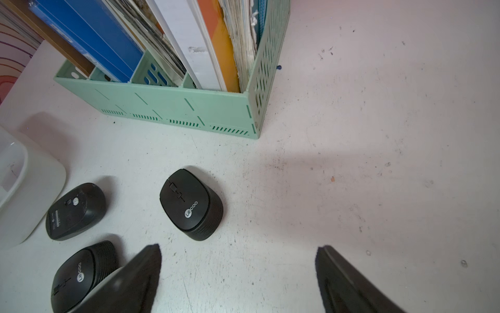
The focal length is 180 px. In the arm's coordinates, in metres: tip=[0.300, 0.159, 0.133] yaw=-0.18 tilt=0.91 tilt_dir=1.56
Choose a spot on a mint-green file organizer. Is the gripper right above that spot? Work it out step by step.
Mint-green file organizer: pixel (230, 113)
Where the gripper would land: (264, 248)
Gap right in the picture ≈ -0.031 m
Gap up in the picture ≈ 0.140 m
Picture right, in the arm's axes = (cos(yaw), sin(yaw)) = (cos(-0.18), sin(-0.18)) = (0.984, -0.179)
Picture up, in the arm's axes = (-sin(yaw), cos(yaw)) = (0.179, 0.984)
Move = gap right × picture right + gap up × picture up = -0.031 × (0.984, -0.179) + 0.140 × (0.179, 0.984) = (-0.005, 0.143) m
New position = tip + move = (0.300, 0.159) + (-0.005, 0.143) = (0.295, 0.302) m
Length of the move = √((-0.005)² + 0.143²) = 0.143 m
Lined up (within 0.02 m)? 0.143 ≥ 0.02, so no
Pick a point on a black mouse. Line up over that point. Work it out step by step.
Black mouse: pixel (191, 203)
Where the gripper would land: (264, 248)
Gap right in the picture ≈ -0.083 m
Gap up in the picture ≈ 0.045 m
Picture right, in the arm's axes = (cos(yaw), sin(yaw)) = (cos(-0.18), sin(-0.18)) = (0.984, -0.179)
Picture up, in the arm's axes = (-sin(yaw), cos(yaw)) = (0.179, 0.984)
Move = gap right × picture right + gap up × picture up = -0.083 × (0.984, -0.179) + 0.045 × (0.179, 0.984) = (-0.074, 0.059) m
New position = tip + move = (0.300, 0.159) + (-0.074, 0.059) = (0.226, 0.218) m
Length of the move = √((-0.074)² + 0.059²) = 0.095 m
Lined up before the move (within 0.02 m)? 0.095 ≥ 0.02, so no
